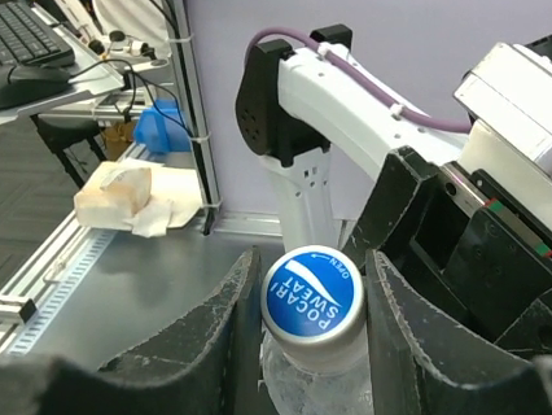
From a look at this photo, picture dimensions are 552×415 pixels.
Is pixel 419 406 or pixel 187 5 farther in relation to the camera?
pixel 187 5

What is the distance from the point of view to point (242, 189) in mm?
969

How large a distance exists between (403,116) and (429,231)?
0.507 ft

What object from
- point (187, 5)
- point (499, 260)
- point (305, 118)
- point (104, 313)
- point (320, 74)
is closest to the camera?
point (499, 260)

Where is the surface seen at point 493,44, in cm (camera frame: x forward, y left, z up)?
(70.0, -31.4, 23.6)

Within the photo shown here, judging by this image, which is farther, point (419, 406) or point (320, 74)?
point (320, 74)

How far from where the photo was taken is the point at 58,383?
35 millimetres

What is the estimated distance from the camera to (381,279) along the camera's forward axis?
12.3cm

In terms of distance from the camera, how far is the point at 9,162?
2.920m

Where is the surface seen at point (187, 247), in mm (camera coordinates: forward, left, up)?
(938, 159, -71)

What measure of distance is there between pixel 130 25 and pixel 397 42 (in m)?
0.855

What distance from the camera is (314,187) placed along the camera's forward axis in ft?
1.755

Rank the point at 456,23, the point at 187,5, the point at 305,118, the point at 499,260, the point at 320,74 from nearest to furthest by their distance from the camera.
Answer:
the point at 499,260
the point at 320,74
the point at 305,118
the point at 456,23
the point at 187,5

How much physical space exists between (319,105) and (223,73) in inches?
18.10

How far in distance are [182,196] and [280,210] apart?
0.492 meters

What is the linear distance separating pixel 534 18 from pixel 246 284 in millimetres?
718

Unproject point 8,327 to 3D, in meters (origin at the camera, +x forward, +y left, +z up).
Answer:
(0.824, 0.412, -0.185)

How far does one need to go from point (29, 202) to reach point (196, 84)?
205.5cm

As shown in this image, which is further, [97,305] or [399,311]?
[97,305]

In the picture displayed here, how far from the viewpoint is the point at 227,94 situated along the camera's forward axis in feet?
2.805

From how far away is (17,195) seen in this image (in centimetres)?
264.5

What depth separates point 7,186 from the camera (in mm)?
2721

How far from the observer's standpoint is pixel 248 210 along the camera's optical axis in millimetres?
993
